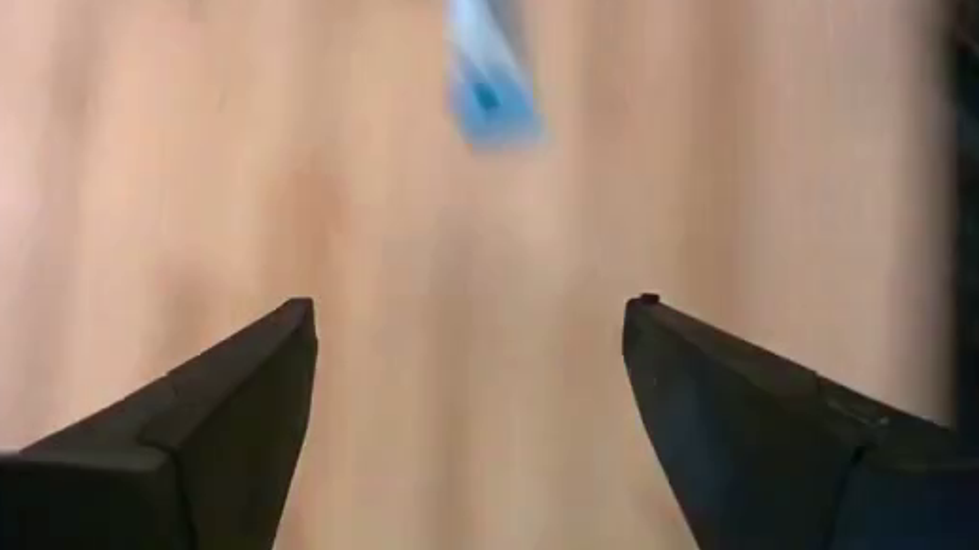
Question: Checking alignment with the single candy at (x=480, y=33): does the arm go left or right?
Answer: right

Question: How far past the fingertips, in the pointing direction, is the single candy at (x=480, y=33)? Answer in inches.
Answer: 6.8

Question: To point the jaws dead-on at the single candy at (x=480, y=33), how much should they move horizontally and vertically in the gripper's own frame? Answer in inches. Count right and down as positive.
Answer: (0.6, -1.6)

